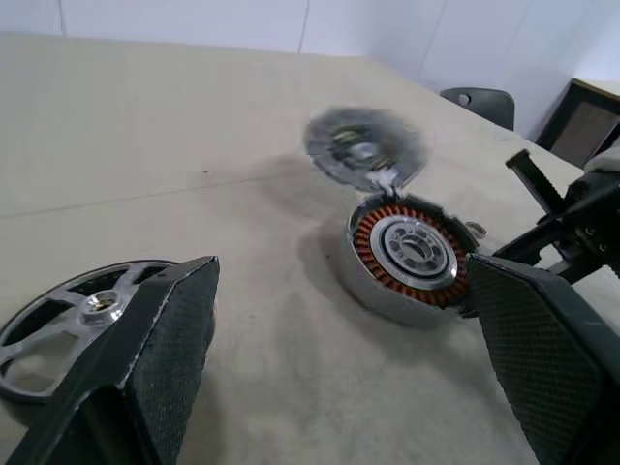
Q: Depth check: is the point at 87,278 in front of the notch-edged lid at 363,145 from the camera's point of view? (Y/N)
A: Y.
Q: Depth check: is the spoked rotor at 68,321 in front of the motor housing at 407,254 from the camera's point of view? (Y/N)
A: Y.
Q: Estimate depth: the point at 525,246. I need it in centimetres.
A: 21.4 centimetres.
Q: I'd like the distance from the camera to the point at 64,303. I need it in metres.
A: 0.161 metres.
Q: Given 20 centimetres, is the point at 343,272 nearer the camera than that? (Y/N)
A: N.
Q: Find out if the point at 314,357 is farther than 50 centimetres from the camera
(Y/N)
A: N.
